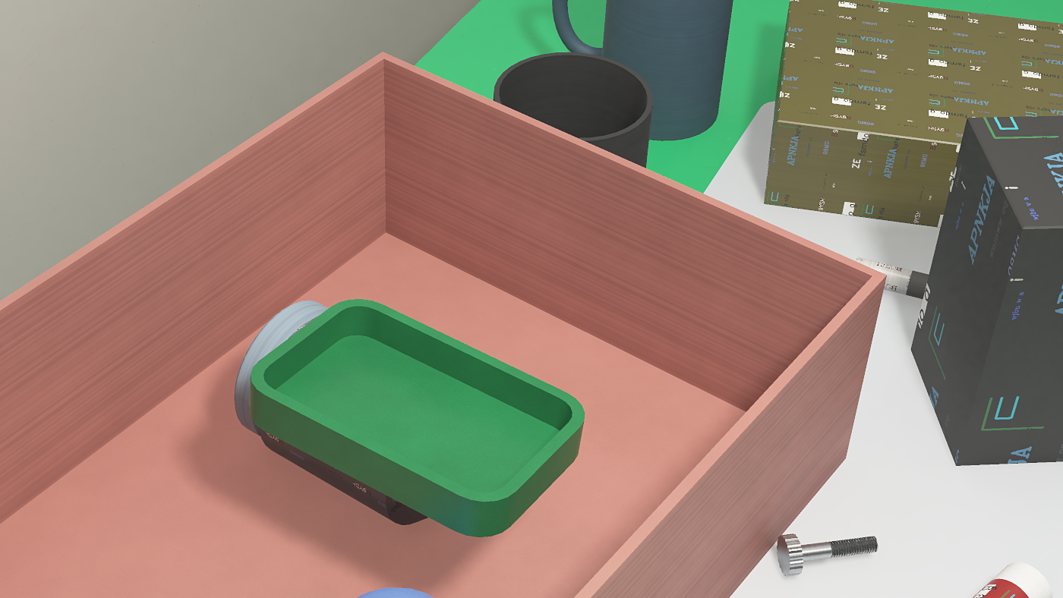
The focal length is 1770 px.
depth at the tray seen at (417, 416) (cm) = 78.2
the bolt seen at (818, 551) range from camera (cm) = 82.9
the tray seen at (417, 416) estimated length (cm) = 13.7
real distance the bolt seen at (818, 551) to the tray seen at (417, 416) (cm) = 20.1
